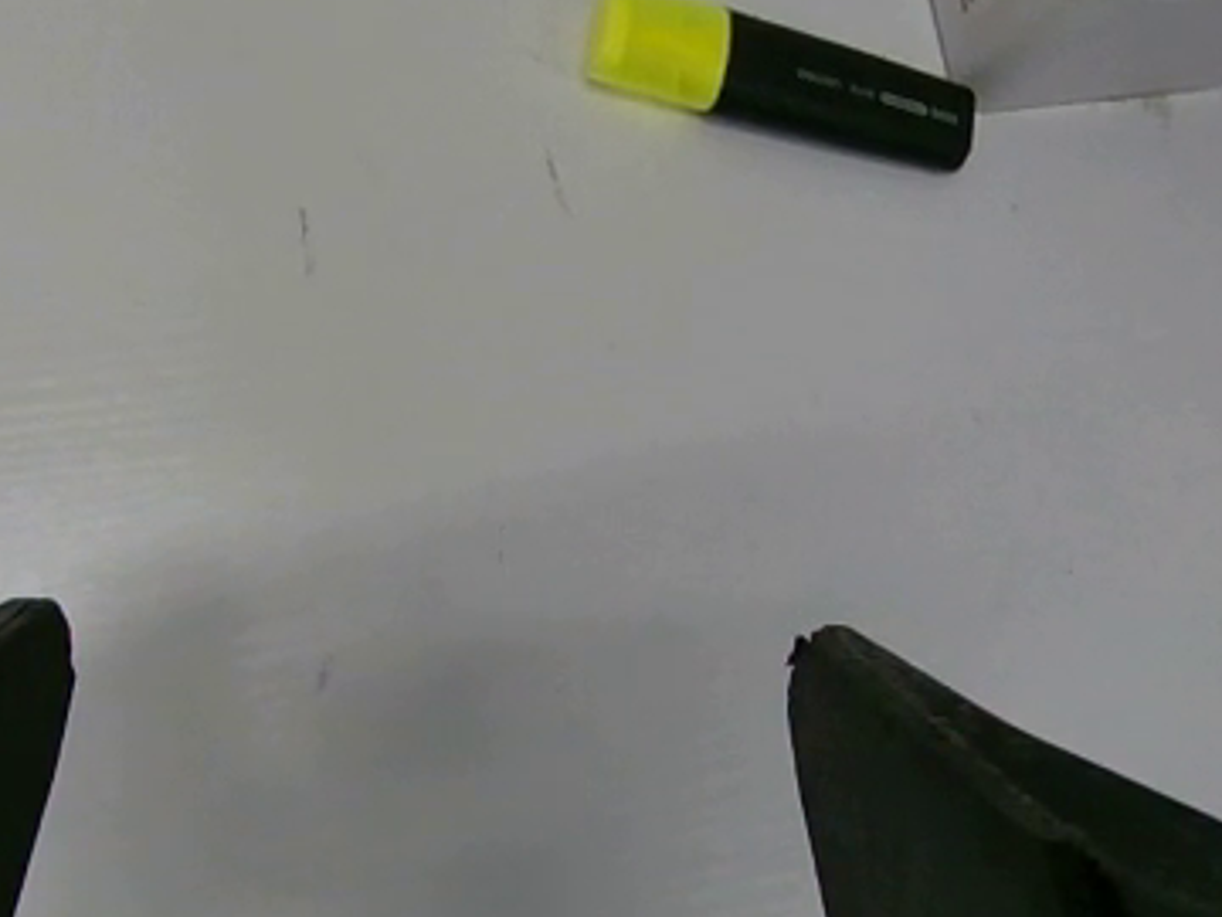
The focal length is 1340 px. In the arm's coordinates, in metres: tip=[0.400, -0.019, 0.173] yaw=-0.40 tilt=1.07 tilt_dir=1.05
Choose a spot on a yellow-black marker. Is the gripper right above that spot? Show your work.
Yellow-black marker: pixel (667, 49)
Going straight down, the gripper lands at: (293, 688)
Gap right in the image ≈ 0.084 m
Gap up in the image ≈ 0.156 m
Image right, in the arm's axes = (cos(yaw), sin(yaw)) = (cos(-0.40), sin(-0.40)) = (0.921, -0.389)
Image up, in the arm's axes = (-sin(yaw), cos(yaw)) = (0.389, 0.921)
Move = gap right · image right + gap up · image up = 0.084 · (0.921, -0.389) + 0.156 · (0.389, 0.921) = (0.138, 0.111) m
New position = tip + move = (0.400, -0.019) + (0.138, 0.111) = (0.538, 0.092) m
Distance to move = √(0.138² + 0.111²) = 0.177 m
Lined up (within 0.02 m)? 0.177 ≥ 0.02, so no
